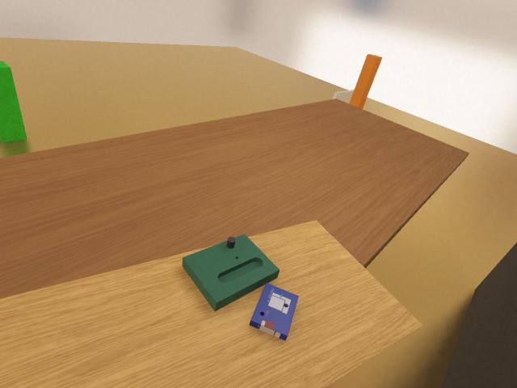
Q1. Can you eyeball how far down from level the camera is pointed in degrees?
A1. roughly 33°

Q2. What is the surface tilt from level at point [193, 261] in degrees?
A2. roughly 0°

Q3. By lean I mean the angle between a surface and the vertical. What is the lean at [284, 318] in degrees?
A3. roughly 90°

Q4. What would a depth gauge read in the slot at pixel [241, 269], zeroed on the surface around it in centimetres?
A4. roughly 1.1 centimeters

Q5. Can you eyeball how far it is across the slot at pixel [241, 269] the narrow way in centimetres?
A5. roughly 2.2 centimeters

